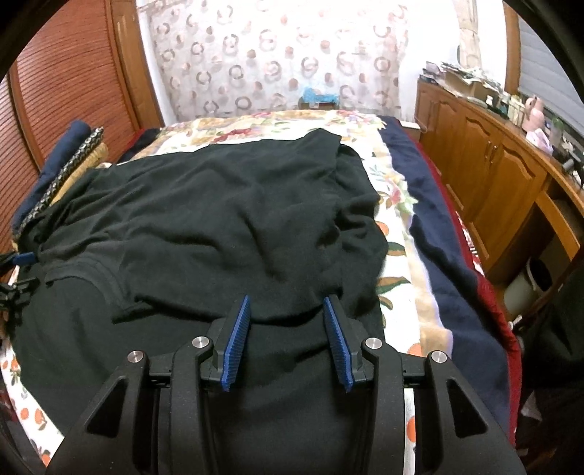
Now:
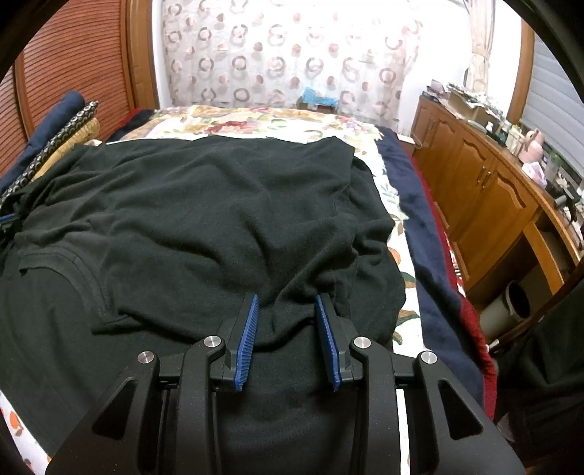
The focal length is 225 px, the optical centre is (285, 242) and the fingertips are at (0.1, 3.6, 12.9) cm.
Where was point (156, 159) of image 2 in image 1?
[162, 171]
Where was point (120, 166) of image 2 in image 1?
[131, 181]
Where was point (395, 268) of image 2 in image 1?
[381, 239]
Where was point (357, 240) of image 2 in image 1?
[341, 216]
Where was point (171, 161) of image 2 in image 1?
[176, 171]
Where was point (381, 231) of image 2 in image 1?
[365, 206]
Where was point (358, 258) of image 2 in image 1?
[343, 232]
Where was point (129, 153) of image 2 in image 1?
[138, 169]
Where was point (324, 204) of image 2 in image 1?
[310, 188]
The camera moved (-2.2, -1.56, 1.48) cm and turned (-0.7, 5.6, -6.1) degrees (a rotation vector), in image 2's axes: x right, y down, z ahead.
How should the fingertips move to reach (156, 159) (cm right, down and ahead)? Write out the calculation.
Same point in image 1: (162, 171)
Lens distortion: too large to triangulate
Depth by eye ≈ 19.4 cm
Right of the camera ≈ -13.5 cm
Down from the camera ≈ -8.6 cm
Offset = (right, down, depth) - fingertips = (-13.5, -8.6, 19.4) - (0.1, 3.6, 12.9) = (-13.6, -12.2, 6.5) cm
Between the fingers? no
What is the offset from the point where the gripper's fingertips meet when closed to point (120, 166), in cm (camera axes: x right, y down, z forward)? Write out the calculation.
Same point in image 1: (131, 181)
Lens distortion: too large to triangulate
Depth by eye ≈ 18.9 cm
Right of the camera ≈ -18.3 cm
Down from the camera ≈ -8.5 cm
Offset = (right, down, depth) - fingertips = (-18.3, -8.5, 18.9) - (0.1, 3.6, 12.9) = (-18.4, -12.1, 6.0) cm
Between the fingers? no
